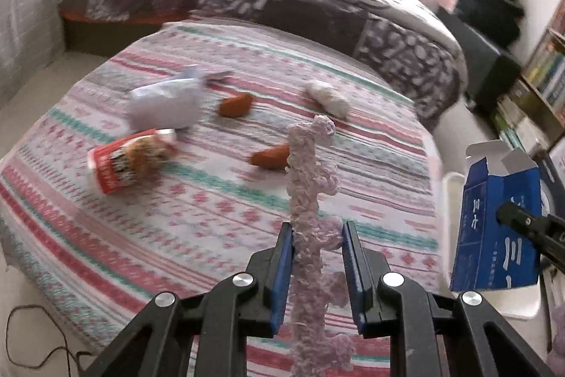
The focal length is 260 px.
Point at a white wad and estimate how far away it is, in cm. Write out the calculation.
Pixel: (328, 97)
Edges: (310, 80), (347, 115)
Apparent size = √((347 − 310)² + (115 − 80)²) = 51 px
Physical size ≈ 7.9 cm
Distance = focal length × physical size ÷ apparent size = 260 × 7.9 ÷ 51 = 40.3 cm
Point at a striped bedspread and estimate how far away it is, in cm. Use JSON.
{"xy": [164, 221], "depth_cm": 21.4}
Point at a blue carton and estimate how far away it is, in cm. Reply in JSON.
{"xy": [494, 226], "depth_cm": 17.8}
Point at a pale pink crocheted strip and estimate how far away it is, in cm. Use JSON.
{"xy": [309, 209], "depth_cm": 12.5}
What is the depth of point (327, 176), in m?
0.138
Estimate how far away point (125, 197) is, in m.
0.214
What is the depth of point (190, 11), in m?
0.554
